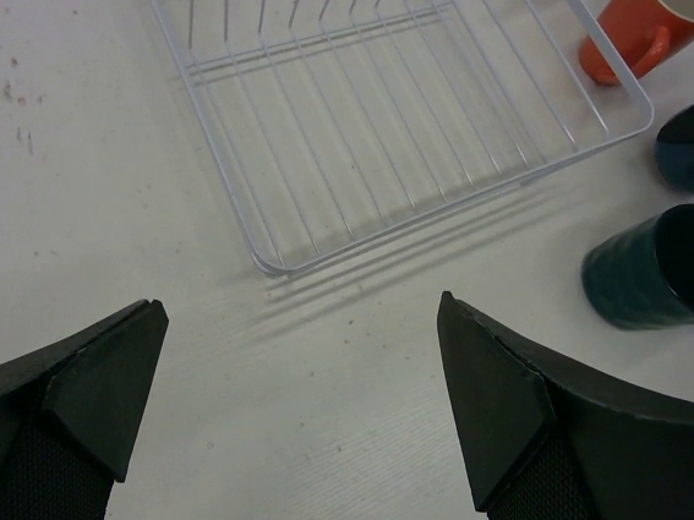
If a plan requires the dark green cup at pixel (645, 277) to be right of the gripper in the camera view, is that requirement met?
yes

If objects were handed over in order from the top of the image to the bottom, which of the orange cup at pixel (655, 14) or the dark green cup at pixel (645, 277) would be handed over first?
the orange cup

